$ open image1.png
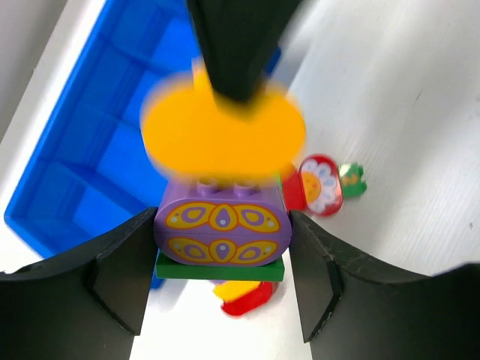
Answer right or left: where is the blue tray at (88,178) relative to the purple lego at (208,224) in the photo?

Left.

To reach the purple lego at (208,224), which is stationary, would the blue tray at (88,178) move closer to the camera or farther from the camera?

Closer.

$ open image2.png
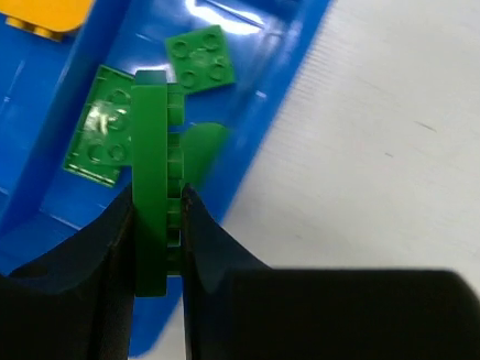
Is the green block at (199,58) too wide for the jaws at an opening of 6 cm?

No.

